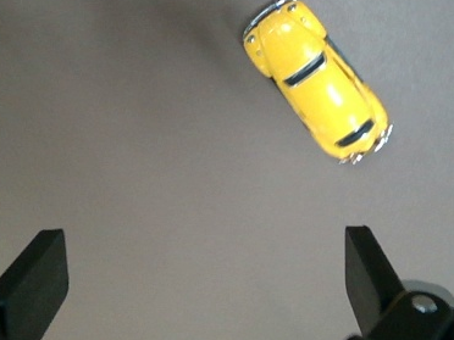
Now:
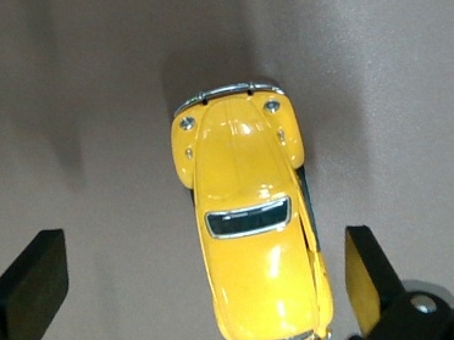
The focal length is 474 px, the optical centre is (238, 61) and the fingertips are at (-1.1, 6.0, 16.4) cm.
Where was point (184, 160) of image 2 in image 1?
[258, 59]
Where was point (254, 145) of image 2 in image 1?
[293, 34]
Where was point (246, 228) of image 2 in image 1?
[305, 75]
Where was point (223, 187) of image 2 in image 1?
[286, 62]
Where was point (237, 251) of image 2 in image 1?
[306, 90]
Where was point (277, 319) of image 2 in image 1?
[347, 120]
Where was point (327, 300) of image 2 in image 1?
[374, 102]
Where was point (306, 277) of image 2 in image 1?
[353, 91]
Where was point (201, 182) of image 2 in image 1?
[273, 65]
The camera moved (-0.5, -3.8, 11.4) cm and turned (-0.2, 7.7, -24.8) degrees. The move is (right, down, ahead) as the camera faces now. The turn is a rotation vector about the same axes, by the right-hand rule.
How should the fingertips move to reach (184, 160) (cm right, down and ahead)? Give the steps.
Match in image 1: (258, 59)
Lens distortion: small
With the camera's turn undone = (258, 59) rotated by (0.2, -7.7, 24.8) degrees = (195, 52)
Parallax in y = 52 − 160 = -108 px
Pixels from centre = 52 − 61 = -9 px
Depth = (focal length × move down − pixels from centre × move ahead) / parallax = (474 × (-3.8) − (-9) × 11.4) / (-108) = (-1801.2 − (-102.6)) / (-108) = -1698.6 / (-108) = 15.7 cm
Right of the camera = (x − centre x) × depth / focal length = (184 − 238) × 15.7 / 474 = -1.8 cm
Down from the camera = (y − centre y) × depth / focal length = (160 − 61) × 15.7 / 474 = 3.3 cm
From the fingertips = (right, down, depth) − fingertips = (-1.8, 3.3, 15.7) − (-1.1, 6.0, 16.4) = (-0.7, -2.7, -0.7) cm
If I closed now, would that point be between the fingertips? no
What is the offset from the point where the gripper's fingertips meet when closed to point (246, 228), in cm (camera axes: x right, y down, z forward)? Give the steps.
Match in image 1: (305, 75)
Lens distortion: small
With the camera's turn undone = (305, 75) rotated by (0.2, -7.7, 24.8) degrees = (231, 86)
Parallax in y = 86 − 228 = -142 px
Pixels from centre = 86 − 61 = 25 px
Depth = (focal length × move down − pixels from centre × move ahead) / parallax = (474 × (-3.8) − 25 × 11.4) / (-142) = (-1801.2 − 285) / (-142) = -2086.2 / (-142) = 14.7 cm
Right of the camera = (x − centre x) × depth / focal length = (246 − 238) × 14.7 / 474 = 0.2 cm
Down from the camera = (y − centre y) × depth / focal length = (228 − 61) × 14.7 / 474 = 5.2 cm
From the fingertips = (right, down, depth) − fingertips = (0.2, 5.2, 14.7) − (-1.1, 6.0, 16.4) = (1.3, -0.8, -1.7) cm
If I closed now, would that point be between the fingertips? yes
